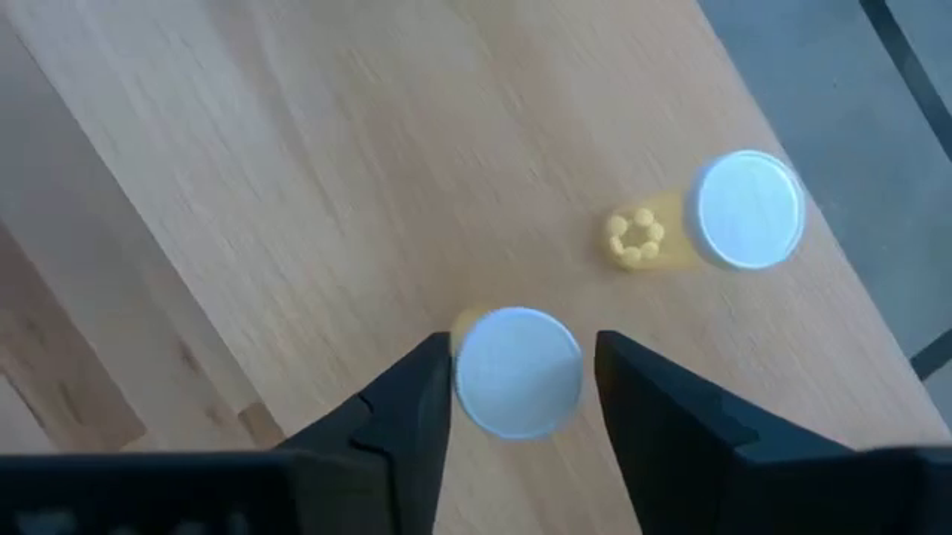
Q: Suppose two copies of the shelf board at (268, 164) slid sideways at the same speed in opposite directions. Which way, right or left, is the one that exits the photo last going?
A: Right
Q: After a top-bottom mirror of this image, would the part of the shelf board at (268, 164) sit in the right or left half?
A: Left
